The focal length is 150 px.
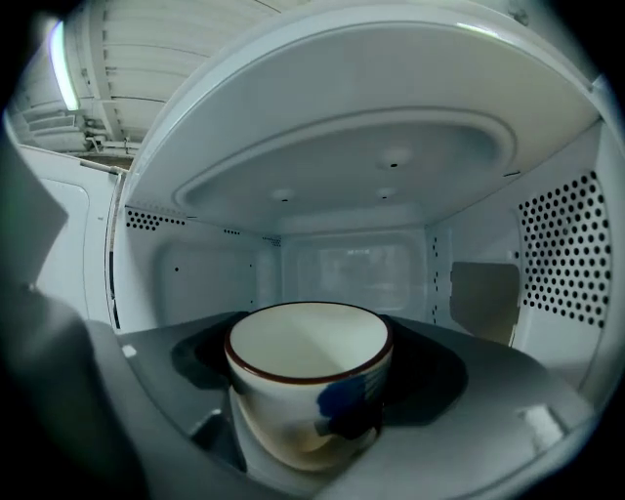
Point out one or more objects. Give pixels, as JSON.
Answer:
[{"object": "cup", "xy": [310, 381]}]

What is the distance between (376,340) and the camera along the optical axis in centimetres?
7.1
